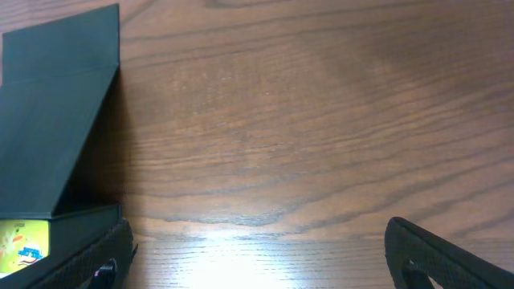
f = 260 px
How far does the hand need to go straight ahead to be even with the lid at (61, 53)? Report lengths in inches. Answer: Around 11.2 in.
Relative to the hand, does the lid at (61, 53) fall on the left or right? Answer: Left.
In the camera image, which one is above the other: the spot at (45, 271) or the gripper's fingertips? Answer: The gripper's fingertips.
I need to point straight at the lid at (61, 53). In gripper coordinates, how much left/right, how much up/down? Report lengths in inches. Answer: Left 10.1 in, then up 1.5 in.
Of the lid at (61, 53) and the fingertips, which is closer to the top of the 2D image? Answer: The lid at (61, 53).
